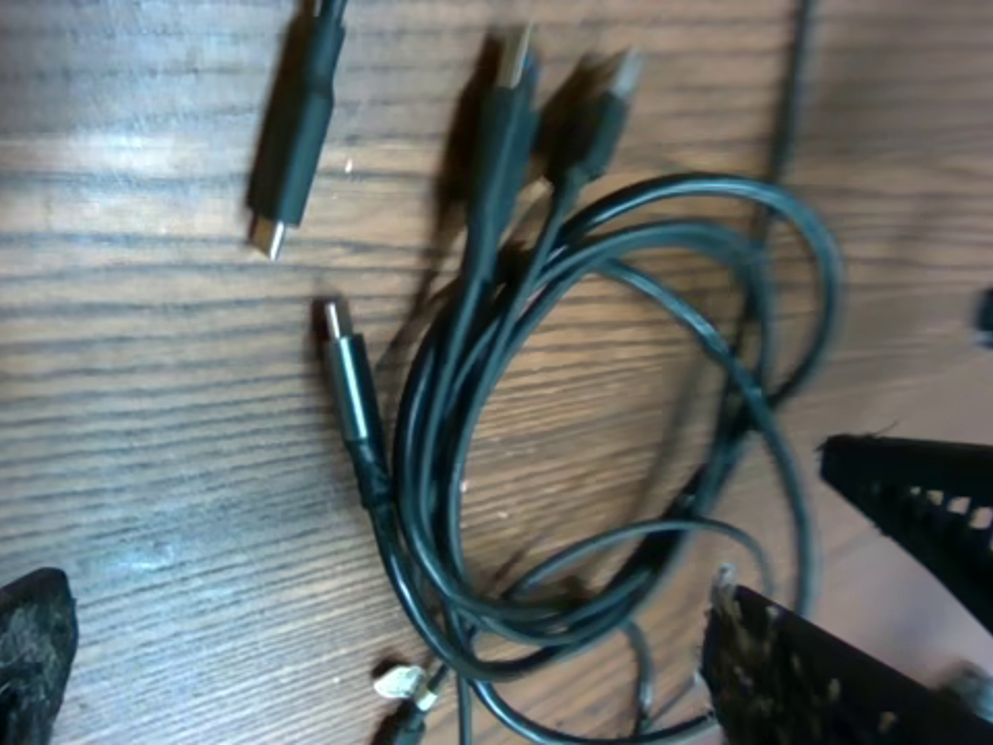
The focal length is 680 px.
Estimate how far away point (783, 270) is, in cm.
21.6
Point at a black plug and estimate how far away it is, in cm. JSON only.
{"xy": [298, 116], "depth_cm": 11.9}
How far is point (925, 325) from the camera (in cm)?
28.0
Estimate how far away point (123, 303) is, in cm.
12.0
